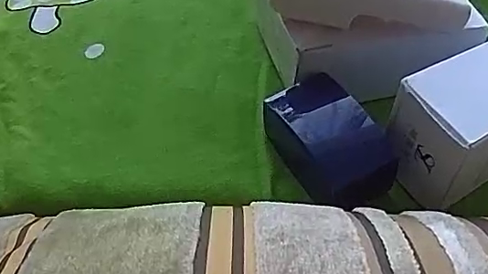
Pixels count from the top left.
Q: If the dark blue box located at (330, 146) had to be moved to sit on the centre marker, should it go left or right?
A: left
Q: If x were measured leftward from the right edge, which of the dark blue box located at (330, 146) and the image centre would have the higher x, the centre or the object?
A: the centre
